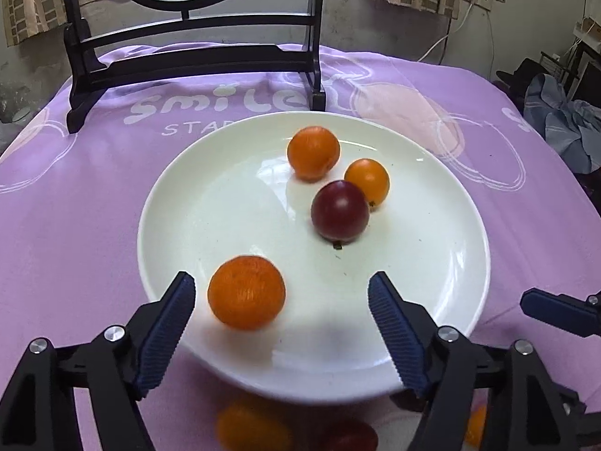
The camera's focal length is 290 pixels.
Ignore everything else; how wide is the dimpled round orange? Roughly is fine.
about 4 cm
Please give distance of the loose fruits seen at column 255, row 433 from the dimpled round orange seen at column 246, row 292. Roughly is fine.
about 7 cm
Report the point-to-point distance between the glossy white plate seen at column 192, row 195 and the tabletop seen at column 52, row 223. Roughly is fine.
about 14 cm
